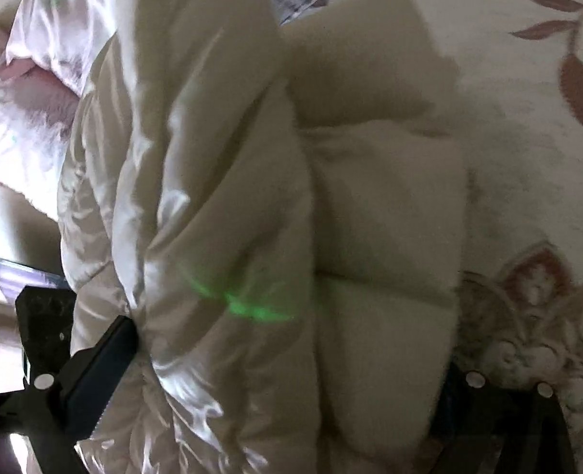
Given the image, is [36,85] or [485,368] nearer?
[485,368]

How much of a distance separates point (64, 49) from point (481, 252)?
464mm

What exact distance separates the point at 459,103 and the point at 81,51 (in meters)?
0.403

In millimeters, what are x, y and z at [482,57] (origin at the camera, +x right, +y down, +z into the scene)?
(94, -84, 100)

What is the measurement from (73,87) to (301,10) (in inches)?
13.13

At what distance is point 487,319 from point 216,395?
9.2cm

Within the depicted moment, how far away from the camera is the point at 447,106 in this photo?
0.114 m

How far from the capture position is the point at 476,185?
0.100m

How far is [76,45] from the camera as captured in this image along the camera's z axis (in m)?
0.241

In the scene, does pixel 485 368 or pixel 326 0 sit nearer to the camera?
pixel 485 368

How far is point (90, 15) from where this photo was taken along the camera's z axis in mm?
207

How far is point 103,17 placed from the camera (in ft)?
0.672

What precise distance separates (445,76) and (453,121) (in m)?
0.028

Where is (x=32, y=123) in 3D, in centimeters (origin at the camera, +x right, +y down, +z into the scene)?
(-42.7, -19.6, 32.7)

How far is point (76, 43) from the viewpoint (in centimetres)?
23.9

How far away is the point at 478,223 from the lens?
97 millimetres

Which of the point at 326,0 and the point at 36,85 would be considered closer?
the point at 326,0

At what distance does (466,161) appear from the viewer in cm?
10.5

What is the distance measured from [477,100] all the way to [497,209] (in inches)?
2.01

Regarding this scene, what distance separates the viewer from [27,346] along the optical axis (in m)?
0.179

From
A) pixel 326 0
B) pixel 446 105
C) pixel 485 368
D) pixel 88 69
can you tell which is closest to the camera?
pixel 485 368

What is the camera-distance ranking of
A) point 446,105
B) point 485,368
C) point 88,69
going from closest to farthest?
point 485,368 < point 446,105 < point 88,69

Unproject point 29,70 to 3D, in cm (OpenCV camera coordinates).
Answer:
(-40.9, -27.4, 27.3)
